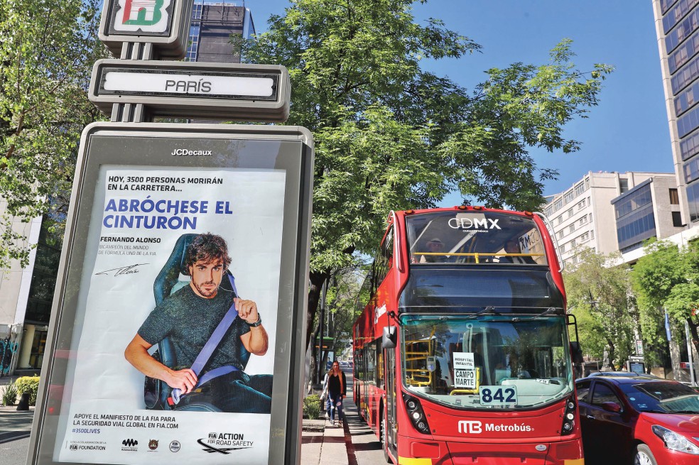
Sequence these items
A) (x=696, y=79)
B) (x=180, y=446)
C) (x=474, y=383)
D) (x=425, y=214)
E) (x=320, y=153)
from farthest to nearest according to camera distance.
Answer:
1. (x=696, y=79)
2. (x=320, y=153)
3. (x=425, y=214)
4. (x=474, y=383)
5. (x=180, y=446)

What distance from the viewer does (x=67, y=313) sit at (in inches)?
115

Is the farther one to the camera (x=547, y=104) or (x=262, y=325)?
(x=547, y=104)

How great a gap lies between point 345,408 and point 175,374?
23188mm

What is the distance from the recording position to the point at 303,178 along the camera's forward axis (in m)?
3.13

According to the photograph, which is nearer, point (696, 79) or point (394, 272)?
point (394, 272)

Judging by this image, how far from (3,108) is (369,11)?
30.6 ft

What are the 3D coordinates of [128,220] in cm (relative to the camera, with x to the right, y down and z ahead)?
(-128, -7, 309)

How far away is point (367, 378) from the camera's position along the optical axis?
552 inches

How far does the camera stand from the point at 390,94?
595 inches

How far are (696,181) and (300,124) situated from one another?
50641 millimetres

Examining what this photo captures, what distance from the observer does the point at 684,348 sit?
49.2 meters

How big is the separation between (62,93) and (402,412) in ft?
42.3

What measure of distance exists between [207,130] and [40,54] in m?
14.0

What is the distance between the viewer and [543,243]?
27.6ft

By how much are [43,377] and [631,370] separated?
30071 millimetres

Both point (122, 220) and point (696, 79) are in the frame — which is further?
point (696, 79)

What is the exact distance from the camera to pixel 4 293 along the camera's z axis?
3322cm

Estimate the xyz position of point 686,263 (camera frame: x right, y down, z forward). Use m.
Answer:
(19.74, 1.79, 31.30)

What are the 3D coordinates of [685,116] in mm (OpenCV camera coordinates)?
(33598, -11661, 53500)

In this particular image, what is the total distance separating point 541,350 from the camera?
7.67 meters

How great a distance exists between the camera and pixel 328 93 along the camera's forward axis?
14.0m

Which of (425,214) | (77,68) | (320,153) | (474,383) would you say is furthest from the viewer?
(77,68)
